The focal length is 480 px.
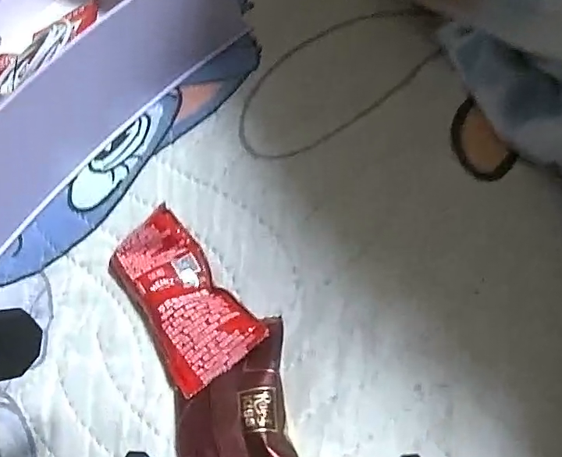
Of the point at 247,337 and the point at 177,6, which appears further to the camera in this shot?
the point at 177,6

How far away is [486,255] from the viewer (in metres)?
0.147

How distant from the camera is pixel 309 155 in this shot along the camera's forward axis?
182mm

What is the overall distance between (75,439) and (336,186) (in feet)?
0.416

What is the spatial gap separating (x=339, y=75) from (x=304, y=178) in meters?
0.060

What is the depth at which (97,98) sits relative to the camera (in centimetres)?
20.1

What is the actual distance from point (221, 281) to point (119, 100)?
106mm

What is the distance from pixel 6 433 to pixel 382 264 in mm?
149

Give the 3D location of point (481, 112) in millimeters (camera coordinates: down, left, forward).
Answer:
(-51, -81, 182)

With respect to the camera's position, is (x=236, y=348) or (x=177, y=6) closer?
(x=236, y=348)

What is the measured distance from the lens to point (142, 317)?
0.523ft

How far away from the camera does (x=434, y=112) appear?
0.604 feet

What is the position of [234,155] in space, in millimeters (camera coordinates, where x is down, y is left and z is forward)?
(-29, 18, 189)

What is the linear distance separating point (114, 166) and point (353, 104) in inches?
4.13

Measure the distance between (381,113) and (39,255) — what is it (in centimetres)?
15.4

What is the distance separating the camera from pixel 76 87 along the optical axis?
0.631 feet

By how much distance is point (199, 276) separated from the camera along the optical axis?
163 millimetres

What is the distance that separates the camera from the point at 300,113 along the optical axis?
194mm

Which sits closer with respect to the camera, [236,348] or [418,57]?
[236,348]

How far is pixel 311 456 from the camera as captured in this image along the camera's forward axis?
0.419 feet

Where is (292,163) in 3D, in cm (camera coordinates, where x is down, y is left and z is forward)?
(-2.5, -0.4, 18.1)
